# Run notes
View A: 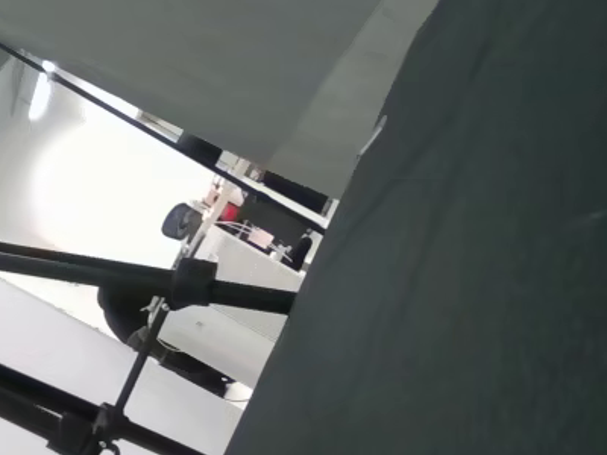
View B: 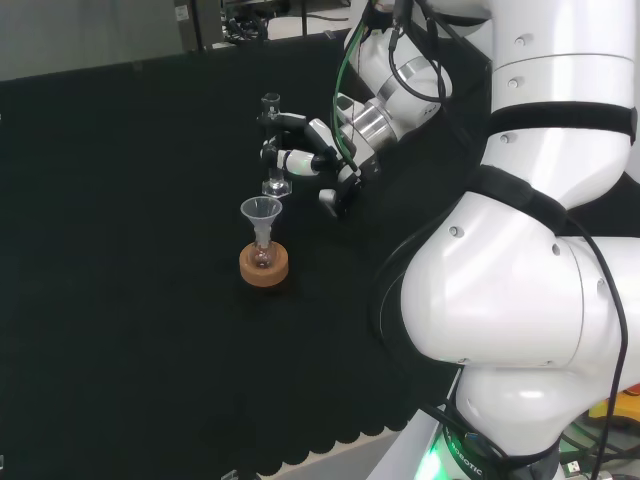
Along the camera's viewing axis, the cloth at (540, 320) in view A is 0.25 m out.
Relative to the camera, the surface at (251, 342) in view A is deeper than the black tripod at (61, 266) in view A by 2.08 m.
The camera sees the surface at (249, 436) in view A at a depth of 0.56 m.
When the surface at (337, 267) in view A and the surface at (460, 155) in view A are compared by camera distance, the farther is the surface at (337, 267) in view A.
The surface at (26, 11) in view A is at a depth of 2.17 m.
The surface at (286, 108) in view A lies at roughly 2.31 m from the camera.
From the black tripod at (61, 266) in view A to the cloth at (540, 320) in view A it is 0.57 m.
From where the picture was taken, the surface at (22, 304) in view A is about 2.56 m away.
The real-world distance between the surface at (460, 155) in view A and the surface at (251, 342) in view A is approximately 2.44 m.
